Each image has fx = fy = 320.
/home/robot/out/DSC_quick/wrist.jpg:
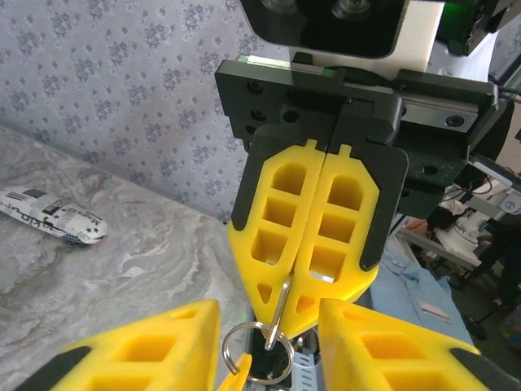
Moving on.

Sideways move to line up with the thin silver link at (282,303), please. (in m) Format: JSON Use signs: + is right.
{"right_m": 0.004}
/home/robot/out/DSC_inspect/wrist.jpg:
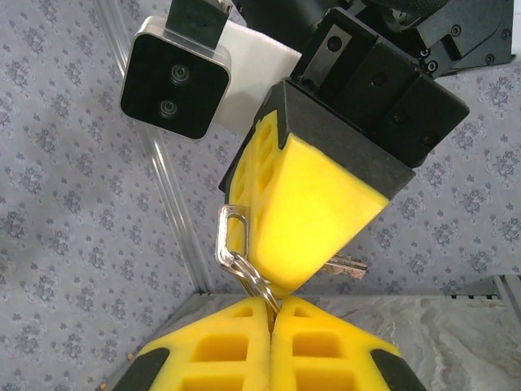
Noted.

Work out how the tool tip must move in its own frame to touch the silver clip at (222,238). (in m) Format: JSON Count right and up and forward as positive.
{"right_m": -0.013, "up_m": 0.024, "forward_m": 0.004}
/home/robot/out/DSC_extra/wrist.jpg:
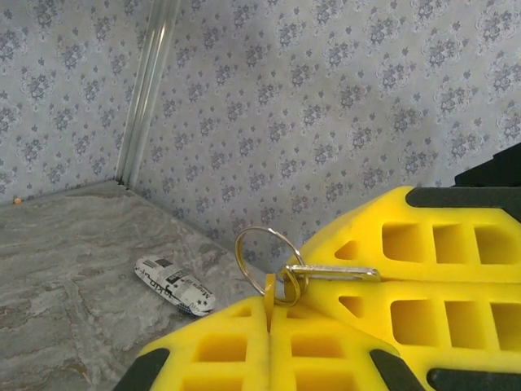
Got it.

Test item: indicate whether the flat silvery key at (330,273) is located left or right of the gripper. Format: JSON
{"result": "right"}
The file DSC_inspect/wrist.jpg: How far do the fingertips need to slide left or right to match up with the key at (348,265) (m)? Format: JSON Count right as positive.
{"right_m": 0.025}
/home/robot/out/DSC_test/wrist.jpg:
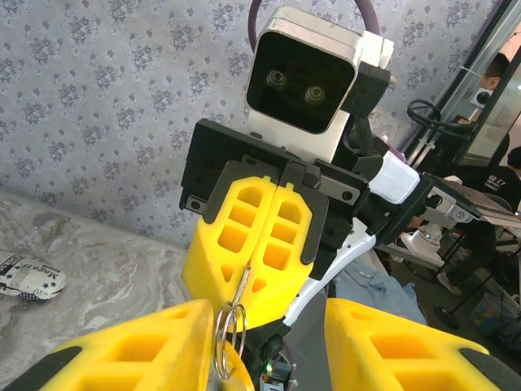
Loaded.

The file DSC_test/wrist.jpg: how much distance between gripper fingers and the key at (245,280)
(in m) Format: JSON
{"result_m": 0.026}
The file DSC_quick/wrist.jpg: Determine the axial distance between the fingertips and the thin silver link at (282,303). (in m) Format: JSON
{"result_m": 0.007}
